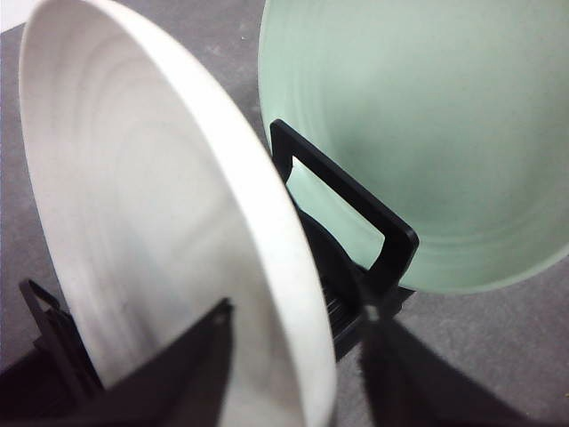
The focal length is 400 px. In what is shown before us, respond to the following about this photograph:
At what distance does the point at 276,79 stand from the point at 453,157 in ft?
0.400

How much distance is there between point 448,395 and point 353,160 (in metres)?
0.192

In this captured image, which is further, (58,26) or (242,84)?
(242,84)

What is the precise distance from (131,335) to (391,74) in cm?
19.7

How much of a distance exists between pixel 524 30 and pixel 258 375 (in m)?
0.173

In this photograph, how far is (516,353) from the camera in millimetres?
232

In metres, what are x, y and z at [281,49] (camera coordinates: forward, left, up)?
(0.253, 0.009, 0.102)

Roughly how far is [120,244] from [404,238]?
0.146 metres

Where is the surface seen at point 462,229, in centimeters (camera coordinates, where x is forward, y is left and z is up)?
(21.1, -8.7, -0.9)

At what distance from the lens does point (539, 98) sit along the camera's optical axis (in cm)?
17.3

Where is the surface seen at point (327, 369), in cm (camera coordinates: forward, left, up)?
(9.0, -0.7, -3.5)

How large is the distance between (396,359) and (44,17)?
15.7 cm

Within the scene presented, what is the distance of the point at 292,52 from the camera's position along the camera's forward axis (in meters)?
0.252

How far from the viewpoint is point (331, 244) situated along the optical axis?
247 mm

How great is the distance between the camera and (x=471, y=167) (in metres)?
0.205

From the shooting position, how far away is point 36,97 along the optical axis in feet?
0.628

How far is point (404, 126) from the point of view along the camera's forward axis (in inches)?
9.01

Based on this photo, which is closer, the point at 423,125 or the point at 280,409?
the point at 280,409

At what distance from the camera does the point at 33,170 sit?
0.222 meters

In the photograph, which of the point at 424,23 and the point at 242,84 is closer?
the point at 424,23

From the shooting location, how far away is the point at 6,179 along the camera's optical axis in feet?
1.048

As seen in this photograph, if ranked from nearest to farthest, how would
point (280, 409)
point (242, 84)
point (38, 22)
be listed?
point (280, 409)
point (38, 22)
point (242, 84)

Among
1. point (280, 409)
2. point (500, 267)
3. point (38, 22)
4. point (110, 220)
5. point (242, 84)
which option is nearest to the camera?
point (280, 409)
